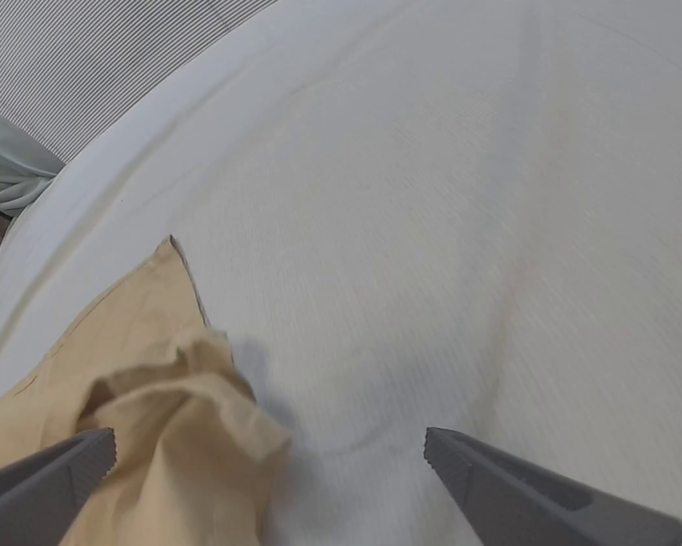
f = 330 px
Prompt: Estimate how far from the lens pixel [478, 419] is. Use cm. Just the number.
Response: 11.9

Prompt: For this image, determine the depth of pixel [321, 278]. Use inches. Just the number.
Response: 7.2

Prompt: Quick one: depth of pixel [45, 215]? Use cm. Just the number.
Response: 59.8

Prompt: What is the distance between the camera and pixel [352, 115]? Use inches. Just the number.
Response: 9.9

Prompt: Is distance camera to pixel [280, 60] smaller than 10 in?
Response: no

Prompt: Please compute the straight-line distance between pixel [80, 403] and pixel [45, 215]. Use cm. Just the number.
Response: 80.9

